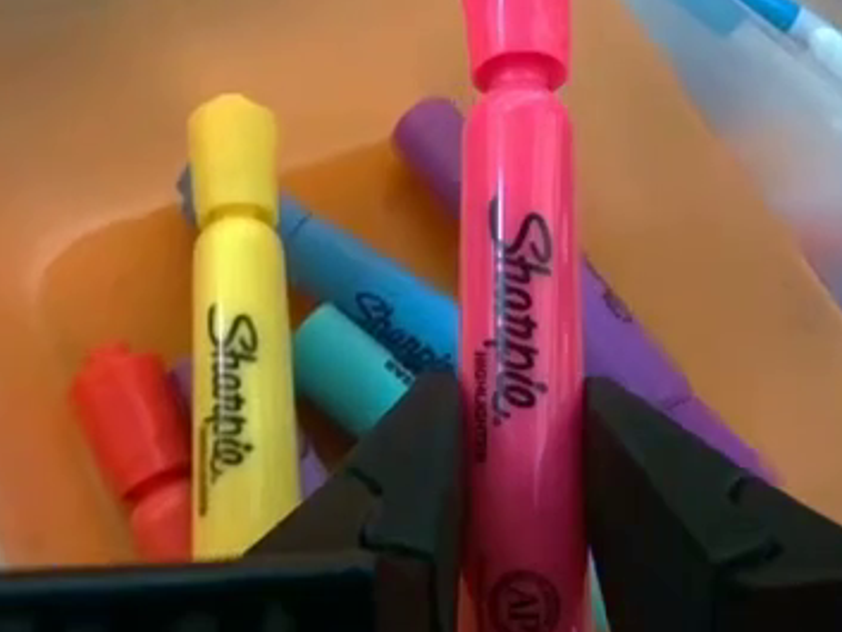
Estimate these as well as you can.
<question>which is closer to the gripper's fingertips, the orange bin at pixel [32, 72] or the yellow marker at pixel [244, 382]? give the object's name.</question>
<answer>yellow marker</answer>
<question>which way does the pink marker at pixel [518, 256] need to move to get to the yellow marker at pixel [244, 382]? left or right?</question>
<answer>left</answer>
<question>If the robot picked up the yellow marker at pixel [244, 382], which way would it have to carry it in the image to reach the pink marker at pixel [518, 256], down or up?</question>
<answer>up</answer>
